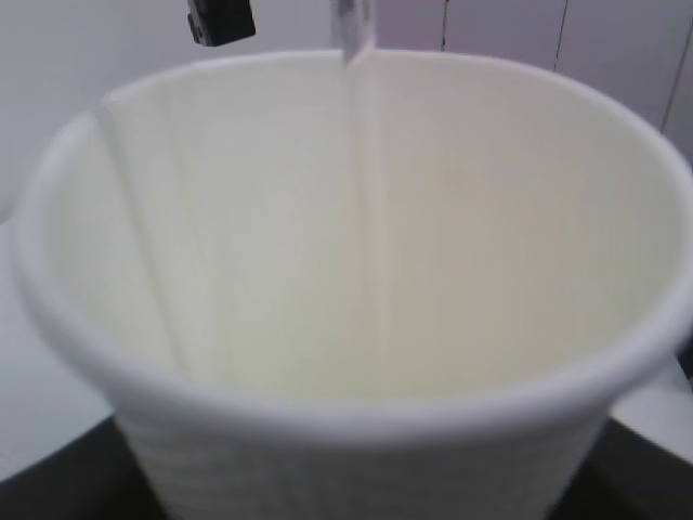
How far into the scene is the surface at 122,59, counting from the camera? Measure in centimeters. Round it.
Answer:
Roughly 65 centimeters from the viewpoint.
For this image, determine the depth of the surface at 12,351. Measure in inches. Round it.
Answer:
14 inches, roughly.
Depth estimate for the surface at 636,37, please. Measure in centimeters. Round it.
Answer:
Around 205 centimeters.
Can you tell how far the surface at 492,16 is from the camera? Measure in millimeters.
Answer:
1973 millimeters, roughly.
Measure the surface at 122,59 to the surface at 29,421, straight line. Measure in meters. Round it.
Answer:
Close to 0.47 meters.
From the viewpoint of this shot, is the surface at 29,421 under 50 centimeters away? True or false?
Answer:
True.
